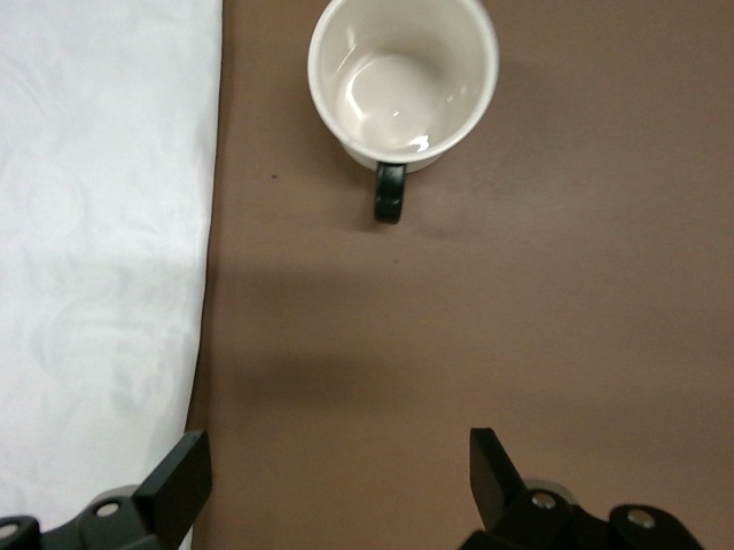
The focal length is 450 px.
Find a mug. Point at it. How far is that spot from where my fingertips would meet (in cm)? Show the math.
Where the fingertips would meet: at (340, 438), depth ≈ 16.4 cm
Mug: at (404, 69), depth ≈ 29.9 cm
Forward = object depth - fingertip depth = 29.9 - 16.4 = 13.5 cm
Right of the fingertips ≈ 3.4 cm
Down from the fingertips ≈ -20.0 cm
Distance = sqrt(forward^2 + right^2 + down^2) = sqrt(13.5^2 + 3.4^2 + (-20.0)^2) = 24.4 cm
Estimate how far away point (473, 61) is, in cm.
24.5
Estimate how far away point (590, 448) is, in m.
0.313
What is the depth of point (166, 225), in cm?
31.4
